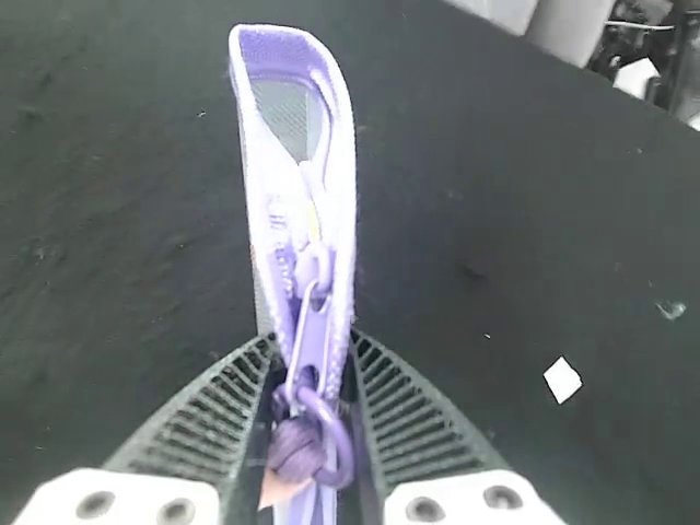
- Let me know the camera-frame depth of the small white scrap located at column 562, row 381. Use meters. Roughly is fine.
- I'd estimate 0.35 m.
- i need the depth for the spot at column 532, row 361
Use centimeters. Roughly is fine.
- Approximately 35 cm.
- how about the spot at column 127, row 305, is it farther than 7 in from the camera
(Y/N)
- Y.
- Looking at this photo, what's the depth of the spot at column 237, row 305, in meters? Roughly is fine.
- Somewhere near 0.34 m.
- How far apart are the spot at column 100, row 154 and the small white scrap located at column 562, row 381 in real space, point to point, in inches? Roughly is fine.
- ~14 in
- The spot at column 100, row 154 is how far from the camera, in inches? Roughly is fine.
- It's roughly 14 in from the lens.
